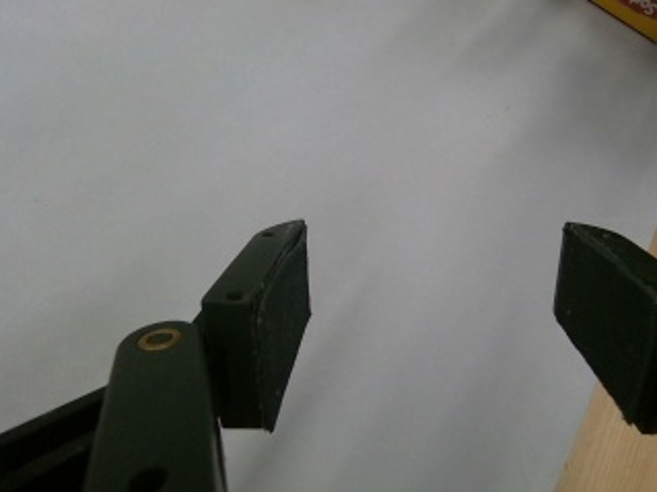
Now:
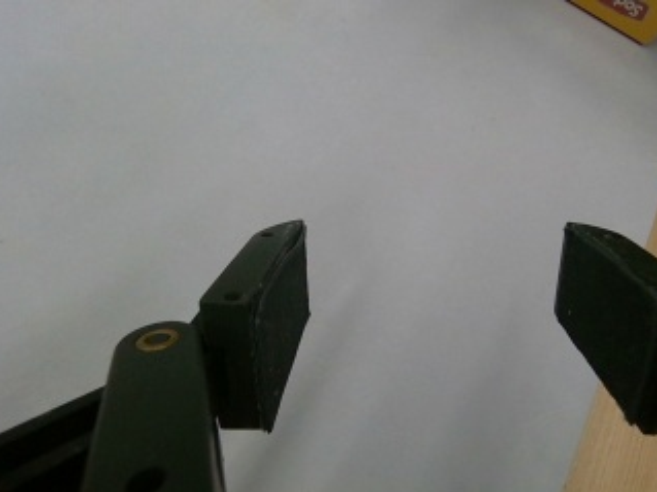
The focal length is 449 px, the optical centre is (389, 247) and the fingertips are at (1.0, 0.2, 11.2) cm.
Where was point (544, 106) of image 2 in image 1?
[557, 100]
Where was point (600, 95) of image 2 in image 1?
[612, 91]
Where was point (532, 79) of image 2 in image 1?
[546, 73]
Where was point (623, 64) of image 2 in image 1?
[636, 61]
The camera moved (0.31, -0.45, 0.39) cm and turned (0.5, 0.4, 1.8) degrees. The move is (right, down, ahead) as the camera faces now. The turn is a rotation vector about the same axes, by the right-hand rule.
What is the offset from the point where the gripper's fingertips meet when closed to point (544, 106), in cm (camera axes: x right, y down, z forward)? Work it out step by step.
Same point in image 1: (557, 100)
Lens distortion: small
With the camera's turn undone = (557, 100) rotated by (-0.5, -0.4, -1.8) degrees = (548, 100)
Shift in y = 100 - 106 = -6 px, too small to triangulate
Depth by eye ≈ 23.1 cm
Right of the camera = (x - centre x) × depth / focal length = (544 - 389) × 23.1 / 449 = 8.0 cm
Down from the camera = (y - centre y) × depth / focal length = (106 - 247) × 23.1 / 449 = -7.3 cm
Offset = (right, down, depth) - fingertips = (8.0, -7.3, 23.1) - (1.0, 0.2, 11.2) = (7.0, -7.5, 11.9) cm
If I closed now, would that point be between the fingertips? no
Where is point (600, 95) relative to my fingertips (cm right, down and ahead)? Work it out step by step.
Same point in image 1: (612, 91)
Lens distortion: small
With the camera's turn undone = (612, 91) rotated by (-0.5, -0.4, -1.8) degrees = (603, 89)
Shift in y = 89 - 95 = -6 px, too small to triangulate
Depth by eye ≈ 24.4 cm
Right of the camera = (x - centre x) × depth / focal length = (600 - 389) × 24.4 / 449 = 11.5 cm
Down from the camera = (y - centre y) × depth / focal length = (95 - 247) × 24.4 / 449 = -8.3 cm
Offset = (right, down, depth) - fingertips = (11.5, -8.3, 24.4) - (1.0, 0.2, 11.2) = (10.5, -8.5, 13.2) cm
If I closed now, would that point be between the fingertips? no
